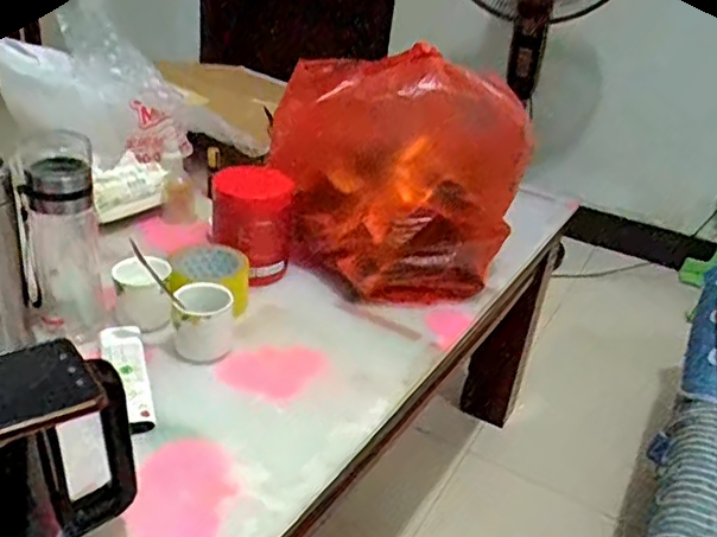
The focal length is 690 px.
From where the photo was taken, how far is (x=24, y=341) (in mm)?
737

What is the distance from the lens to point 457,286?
0.932 m

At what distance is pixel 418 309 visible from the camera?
920mm

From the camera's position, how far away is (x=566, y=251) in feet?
7.544

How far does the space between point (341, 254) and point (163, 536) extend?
0.457m

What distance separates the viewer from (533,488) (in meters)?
1.351

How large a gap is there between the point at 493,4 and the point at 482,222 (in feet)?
3.912

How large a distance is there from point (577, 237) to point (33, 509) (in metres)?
1.979

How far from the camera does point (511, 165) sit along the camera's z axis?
940mm

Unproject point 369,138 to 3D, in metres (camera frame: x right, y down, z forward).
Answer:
(0.015, -0.176, 0.924)

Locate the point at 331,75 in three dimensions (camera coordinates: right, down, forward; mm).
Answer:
(-36, -257, 913)

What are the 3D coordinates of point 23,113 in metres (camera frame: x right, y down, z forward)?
(-0.546, -0.253, 1.115)

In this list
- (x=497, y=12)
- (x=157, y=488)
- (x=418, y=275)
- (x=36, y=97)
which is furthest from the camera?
(x=497, y=12)

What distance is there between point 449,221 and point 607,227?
4.546ft

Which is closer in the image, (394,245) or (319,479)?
(319,479)

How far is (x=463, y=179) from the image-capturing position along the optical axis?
3.359 ft

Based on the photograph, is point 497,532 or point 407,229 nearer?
point 407,229

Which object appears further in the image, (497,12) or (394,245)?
(497,12)

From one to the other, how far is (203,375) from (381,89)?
1.365 feet

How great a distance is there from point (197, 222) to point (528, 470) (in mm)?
848

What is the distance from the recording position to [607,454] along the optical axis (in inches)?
57.49

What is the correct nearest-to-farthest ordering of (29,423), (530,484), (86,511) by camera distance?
1. (29,423)
2. (86,511)
3. (530,484)

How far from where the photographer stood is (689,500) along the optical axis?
29.66 inches
